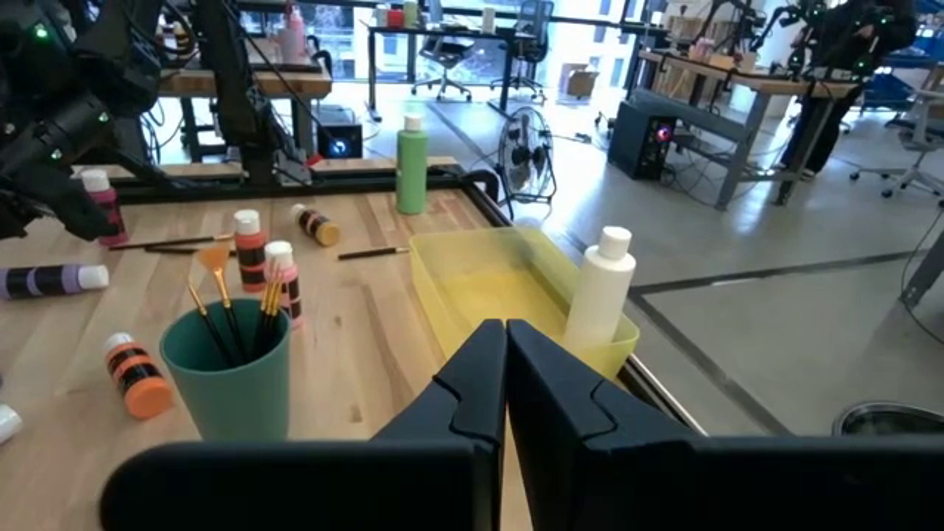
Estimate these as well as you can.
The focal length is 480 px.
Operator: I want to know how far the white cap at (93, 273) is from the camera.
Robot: It's 54.9 centimetres away.
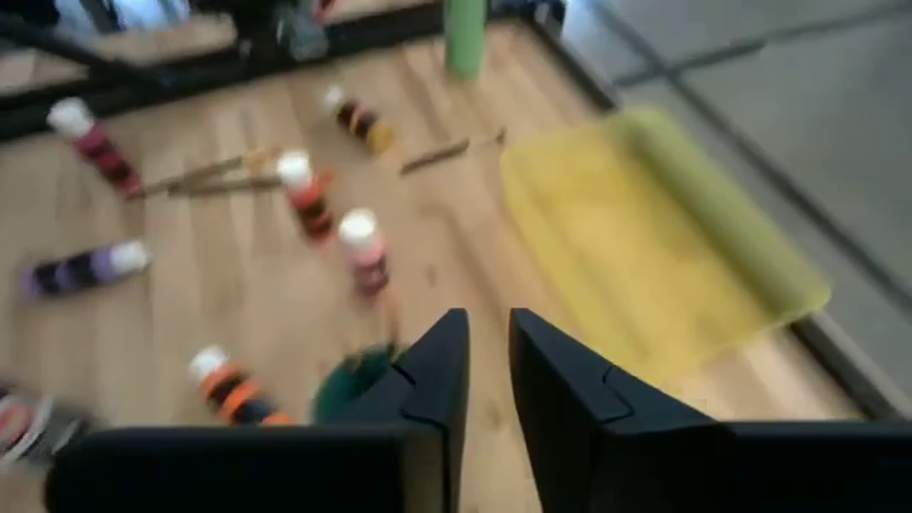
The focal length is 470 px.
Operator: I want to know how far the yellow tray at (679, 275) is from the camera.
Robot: It's 45.1 centimetres away.
